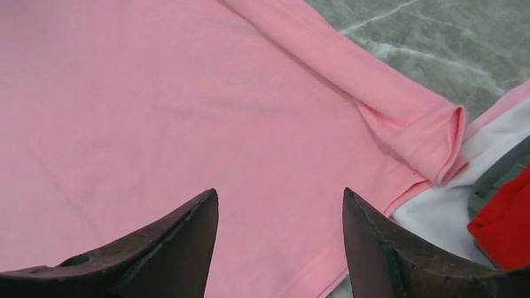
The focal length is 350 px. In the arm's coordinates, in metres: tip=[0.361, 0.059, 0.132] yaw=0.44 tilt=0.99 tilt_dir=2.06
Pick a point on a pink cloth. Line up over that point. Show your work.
Pink cloth: at (168, 74)
Going straight down, the gripper lands at: (296, 198)
Error right in the picture ≈ -0.105 m
Error up in the picture ≈ 0.100 m
Picture right, in the arm's axes = (cos(yaw), sin(yaw)) = (cos(0.44), sin(0.44)) = (0.905, 0.426)
Picture up, in the arm's axes = (-sin(yaw), cos(yaw)) = (-0.426, 0.905)
Move = error right * picture right + error up * picture up = -0.105 * (0.905, 0.426) + 0.100 * (-0.426, 0.905) = (-0.138, 0.046) m
New position = tip + move = (0.361, 0.059) + (-0.138, 0.046) = (0.223, 0.105) m
Length of the move = sqrt((-0.138)^2 + 0.046^2) = 0.145 m
Lined up to begin with (within 0.02 m)? 0.145 >= 0.02, so no
